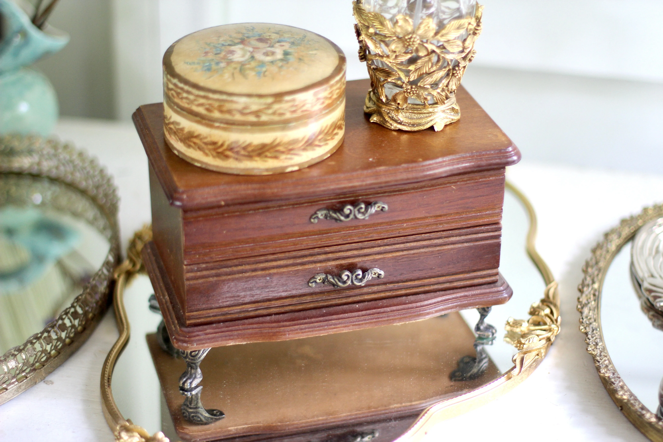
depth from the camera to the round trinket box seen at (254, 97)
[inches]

26.5

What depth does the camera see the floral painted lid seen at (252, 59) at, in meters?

0.704

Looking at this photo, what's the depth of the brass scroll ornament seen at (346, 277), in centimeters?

74.3

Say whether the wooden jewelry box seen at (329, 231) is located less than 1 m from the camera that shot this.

Yes

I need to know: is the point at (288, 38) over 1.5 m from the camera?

No

